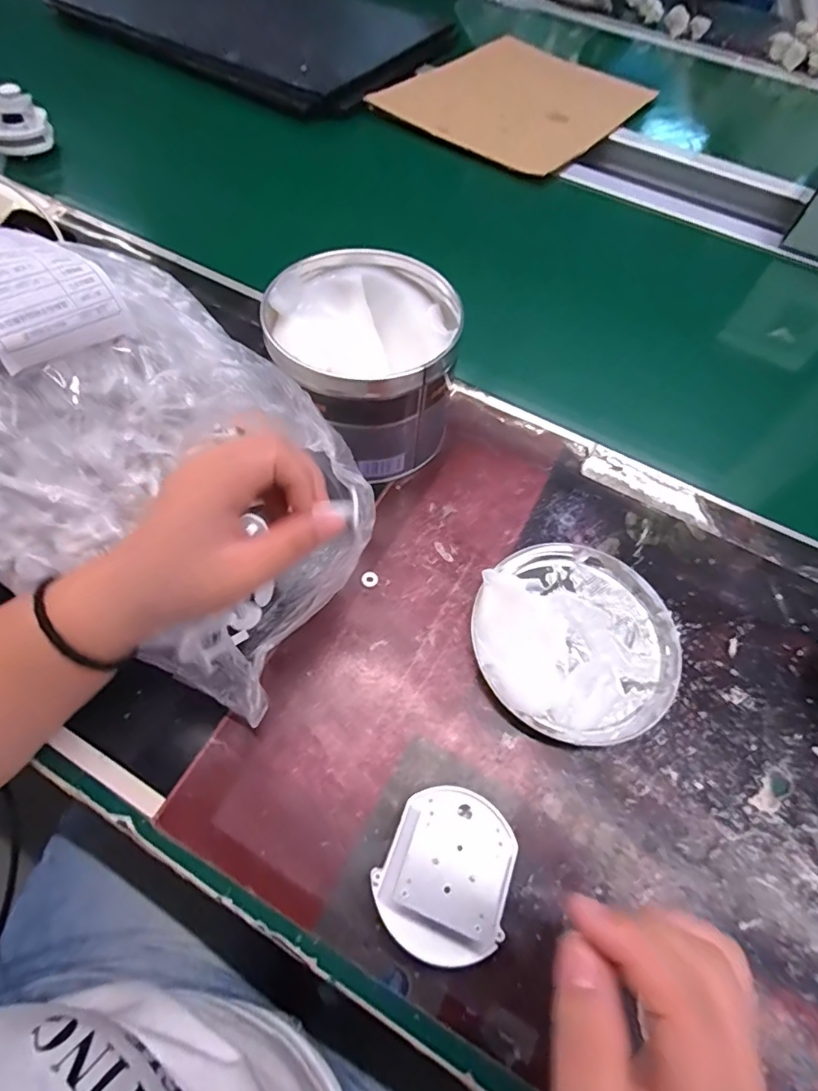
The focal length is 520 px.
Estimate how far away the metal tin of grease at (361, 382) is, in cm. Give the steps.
Opposite edges: (372, 249), (372, 485)
Physical span ≈ 17.0 cm
Span in pixels = 485 − 249 = 236 px
Depth = focal length × physical span ÷ span in pixels = 520 × 17.0 ÷ 236 = 37.5 cm
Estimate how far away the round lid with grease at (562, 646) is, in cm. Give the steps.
Opposite edges: (471, 642), (680, 642)
Physical span ≈ 13.3 cm
Span in pixels = 680 − 471 = 209 px
Depth = focal length × physical span ÷ span in pixels = 520 × 13.3 ÷ 209 = 33.1 cm
